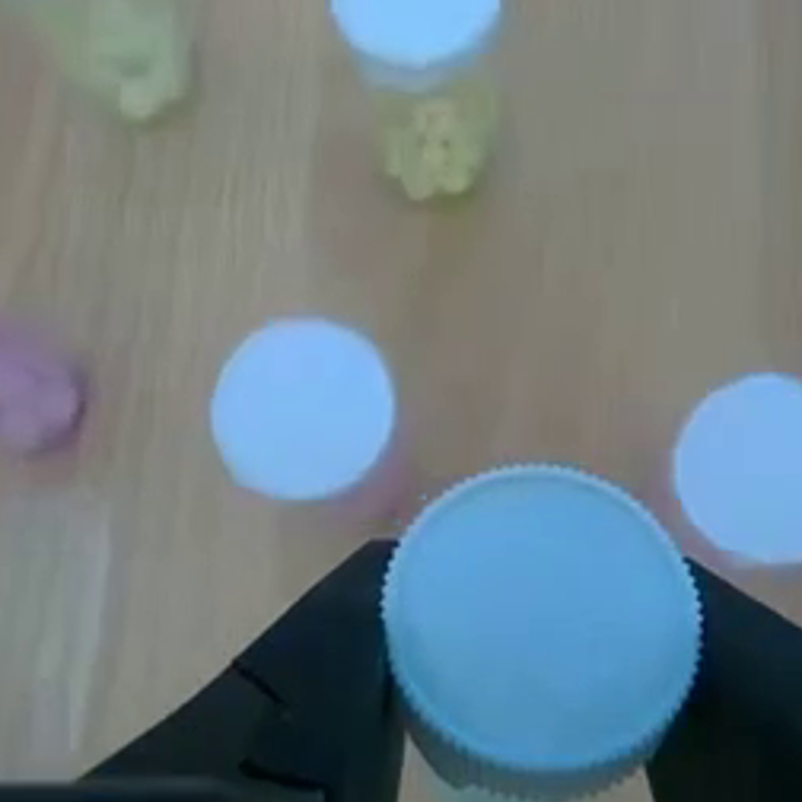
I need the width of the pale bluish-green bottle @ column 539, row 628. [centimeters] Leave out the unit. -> 2.5
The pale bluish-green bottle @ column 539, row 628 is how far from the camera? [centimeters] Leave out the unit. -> 8.6
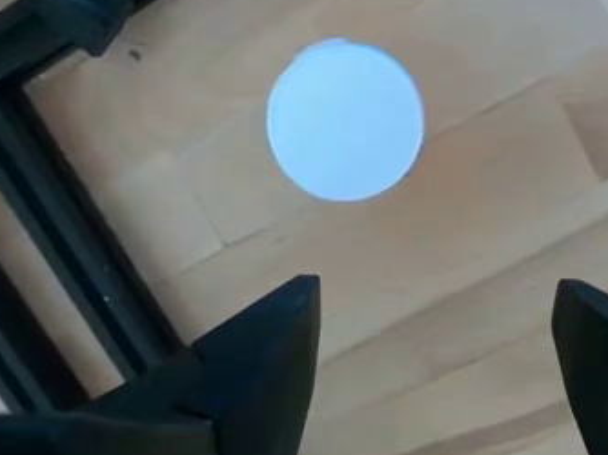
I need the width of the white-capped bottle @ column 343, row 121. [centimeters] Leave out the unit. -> 4.5
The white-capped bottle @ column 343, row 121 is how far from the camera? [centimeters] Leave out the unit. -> 16.7
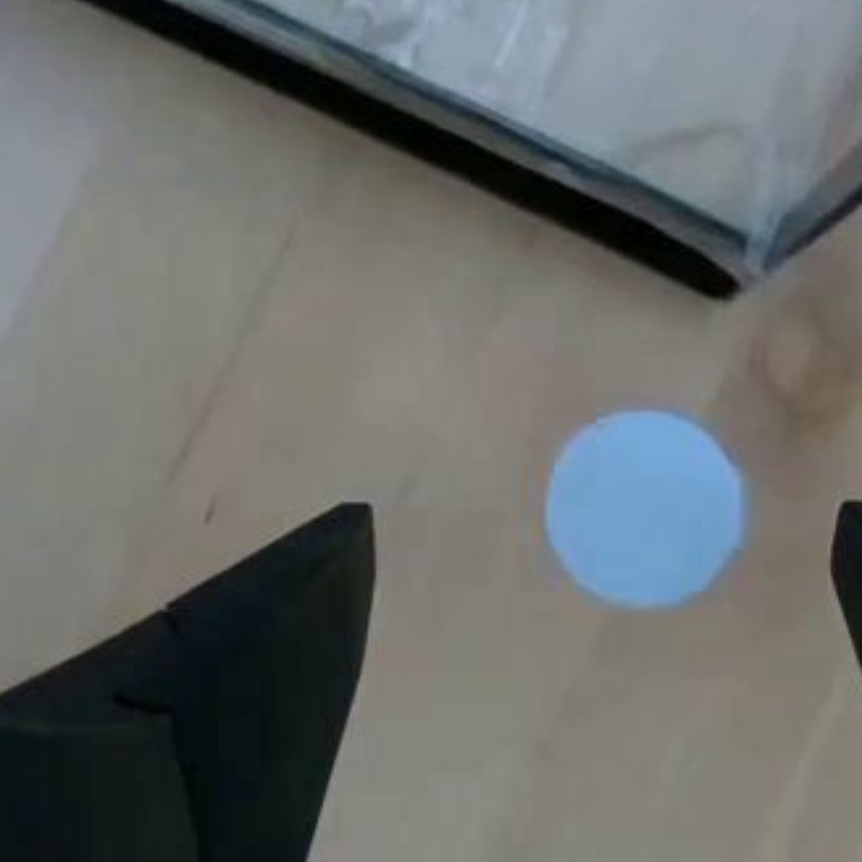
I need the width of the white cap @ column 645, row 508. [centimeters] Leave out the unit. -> 2.6
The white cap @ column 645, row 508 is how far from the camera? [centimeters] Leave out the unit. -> 11.2
